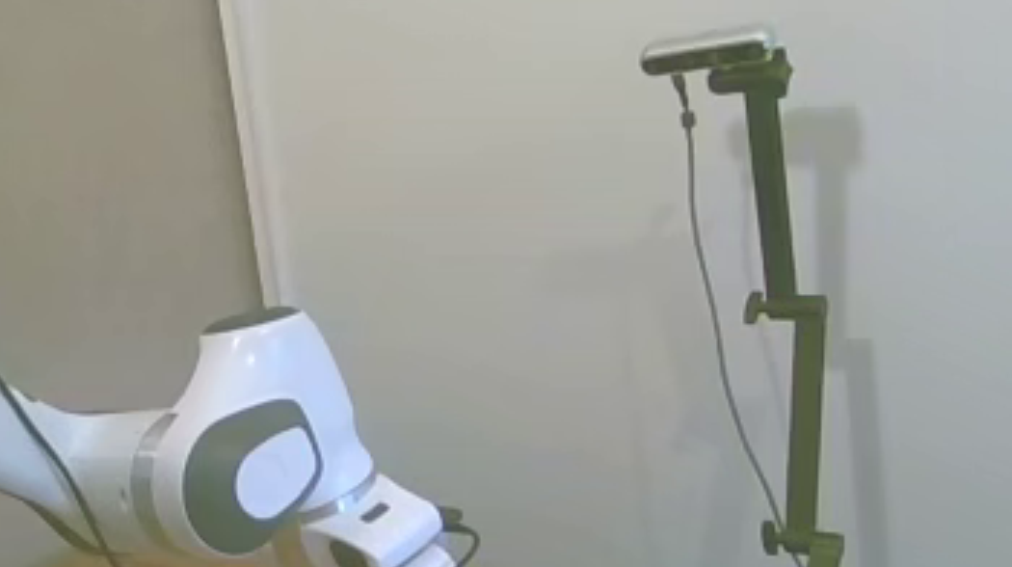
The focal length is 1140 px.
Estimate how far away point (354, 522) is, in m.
0.75
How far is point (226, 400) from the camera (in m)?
0.70
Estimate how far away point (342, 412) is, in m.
0.76
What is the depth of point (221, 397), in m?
0.70
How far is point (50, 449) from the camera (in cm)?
71.9
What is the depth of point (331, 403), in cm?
75.0
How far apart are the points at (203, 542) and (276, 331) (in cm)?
14.4
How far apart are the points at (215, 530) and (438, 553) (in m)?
0.16
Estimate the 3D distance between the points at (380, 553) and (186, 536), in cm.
12.7
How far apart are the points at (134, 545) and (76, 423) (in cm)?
9.0
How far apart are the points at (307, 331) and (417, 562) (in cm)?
16.8
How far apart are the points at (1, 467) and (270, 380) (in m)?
0.17
